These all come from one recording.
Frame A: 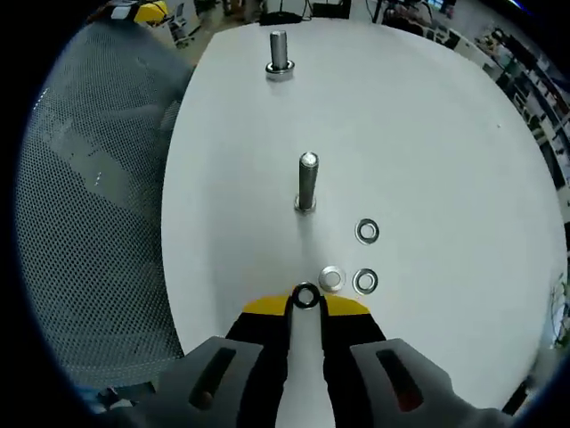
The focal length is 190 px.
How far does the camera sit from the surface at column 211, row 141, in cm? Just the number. 16.9
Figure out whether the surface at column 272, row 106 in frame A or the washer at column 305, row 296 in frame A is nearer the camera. washer at column 305, row 296 in frame A
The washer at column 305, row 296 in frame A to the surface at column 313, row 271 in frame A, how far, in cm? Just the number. 1.9
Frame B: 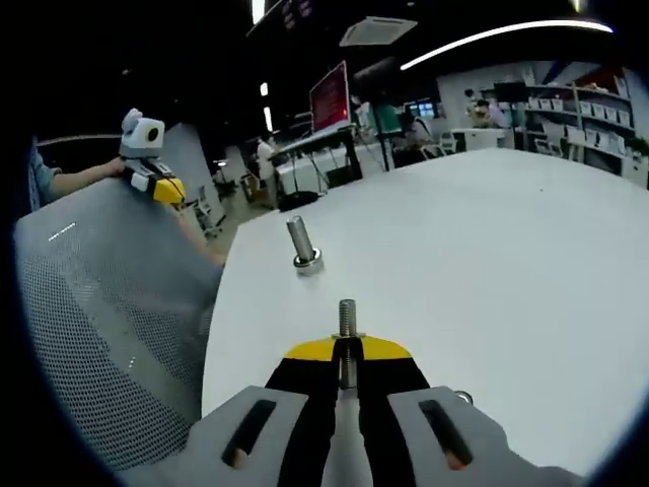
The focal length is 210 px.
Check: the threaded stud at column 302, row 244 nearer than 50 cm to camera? Yep
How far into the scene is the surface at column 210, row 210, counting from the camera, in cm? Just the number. 445.9
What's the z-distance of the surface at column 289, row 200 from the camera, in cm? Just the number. 56.8
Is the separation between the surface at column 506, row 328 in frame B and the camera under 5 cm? Nope
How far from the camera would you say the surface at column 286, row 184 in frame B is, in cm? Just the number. 237.7
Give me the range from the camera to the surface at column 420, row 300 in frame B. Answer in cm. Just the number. 17.3
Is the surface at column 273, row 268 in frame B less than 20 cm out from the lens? Nope
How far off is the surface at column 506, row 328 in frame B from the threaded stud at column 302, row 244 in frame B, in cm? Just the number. 22.1
